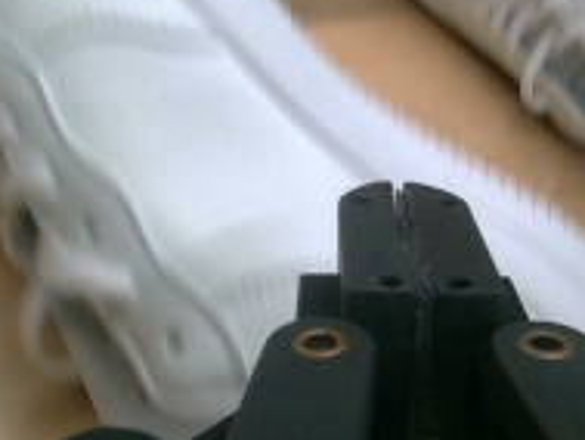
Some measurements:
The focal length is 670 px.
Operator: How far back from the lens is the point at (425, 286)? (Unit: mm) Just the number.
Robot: 90
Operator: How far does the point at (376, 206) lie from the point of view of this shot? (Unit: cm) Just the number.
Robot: 12.0
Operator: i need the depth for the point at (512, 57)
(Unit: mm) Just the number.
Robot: 382
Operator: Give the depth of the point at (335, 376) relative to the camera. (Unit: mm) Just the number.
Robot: 71
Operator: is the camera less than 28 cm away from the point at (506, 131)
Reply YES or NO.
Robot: NO
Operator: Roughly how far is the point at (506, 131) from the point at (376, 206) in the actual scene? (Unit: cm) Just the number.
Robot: 28.3
